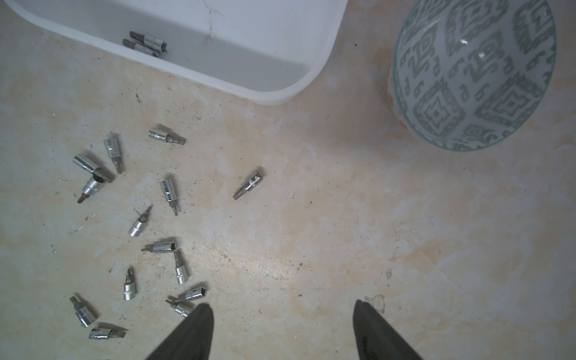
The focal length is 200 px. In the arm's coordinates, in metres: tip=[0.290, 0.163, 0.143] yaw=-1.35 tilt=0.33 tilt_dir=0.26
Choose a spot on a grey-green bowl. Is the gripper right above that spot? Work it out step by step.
Grey-green bowl: pixel (474, 77)
Spot straight below the gripper: (286, 221)
Offset right in the picture ≈ 0.171 m
Offset up in the picture ≈ 0.136 m
Picture right, in the arm's axes = (cos(yaw), sin(yaw)) = (cos(-1.35), sin(-1.35)) = (0.219, -0.976)
Picture up, in the arm's axes = (-sin(yaw), cos(yaw)) = (0.976, 0.219)
Move = offset right × picture right + offset up × picture up = 0.171 × (0.219, -0.976) + 0.136 × (0.976, 0.219) = (0.170, -0.137) m
Goal = tip + move = (0.290, 0.163) + (0.170, -0.137) = (0.460, 0.026) m
Distance to move = √(0.170² + (-0.137)²) = 0.218 m
Lined up (within 0.02 m)? 0.218 ≥ 0.02, so no
